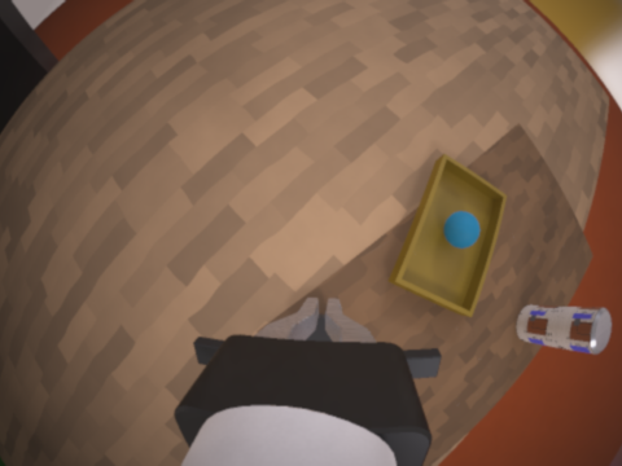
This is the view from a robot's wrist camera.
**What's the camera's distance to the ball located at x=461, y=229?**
10.2 in

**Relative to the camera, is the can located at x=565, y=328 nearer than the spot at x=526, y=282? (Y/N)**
Y

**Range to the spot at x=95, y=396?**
9.6 in

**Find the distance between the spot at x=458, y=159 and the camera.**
12.6 in

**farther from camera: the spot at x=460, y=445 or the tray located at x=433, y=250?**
the spot at x=460, y=445

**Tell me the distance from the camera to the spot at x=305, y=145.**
12.2 in

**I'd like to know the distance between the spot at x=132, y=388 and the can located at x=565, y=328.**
20.3 in

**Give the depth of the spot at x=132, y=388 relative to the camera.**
9.9 in

